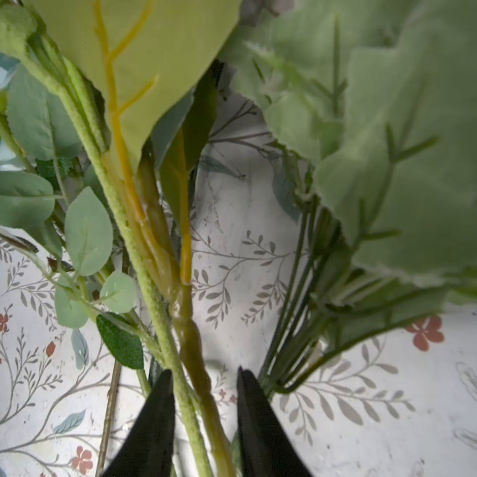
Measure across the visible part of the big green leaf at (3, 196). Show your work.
Actual size ~ 2.8 cm
Endpoints: (3, 225), (4, 171)
Apparent size = sqrt((4 - 3)**2 + (225 - 171)**2) = 54 px
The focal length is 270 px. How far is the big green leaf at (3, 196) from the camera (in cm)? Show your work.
Depth = focal length * actual size / apparent size = 270 * 2.8 / 54 = 14.0 cm
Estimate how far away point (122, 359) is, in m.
0.133
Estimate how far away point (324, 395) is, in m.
0.134
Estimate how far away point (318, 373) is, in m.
0.136
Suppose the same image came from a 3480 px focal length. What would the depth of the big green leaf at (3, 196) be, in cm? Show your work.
Depth = focal length * actual size / apparent size = 3480 * 2.8 / 54 = 180.4 cm
